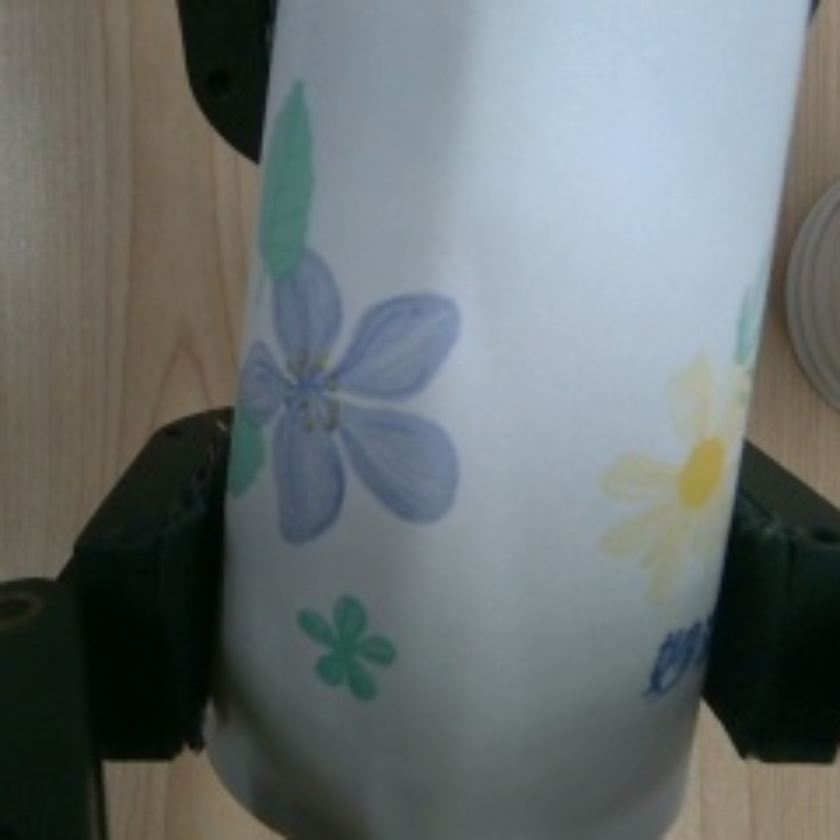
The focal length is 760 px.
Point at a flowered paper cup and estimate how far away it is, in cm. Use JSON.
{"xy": [523, 148], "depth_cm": 5.5}
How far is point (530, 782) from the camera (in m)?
0.066
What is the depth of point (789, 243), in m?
0.191
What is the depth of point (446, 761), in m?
0.065
